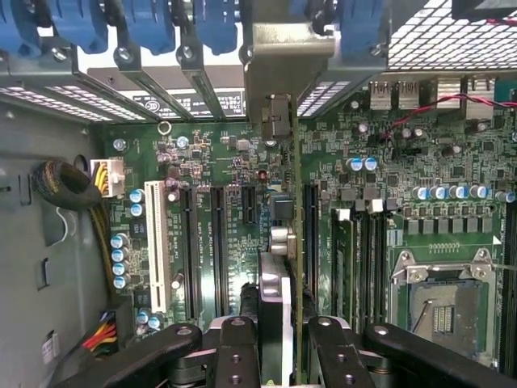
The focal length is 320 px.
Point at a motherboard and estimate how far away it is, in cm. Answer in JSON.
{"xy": [405, 213], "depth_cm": 21.8}
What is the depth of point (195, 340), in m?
0.095
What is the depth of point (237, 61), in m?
0.105
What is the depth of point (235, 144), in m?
0.211
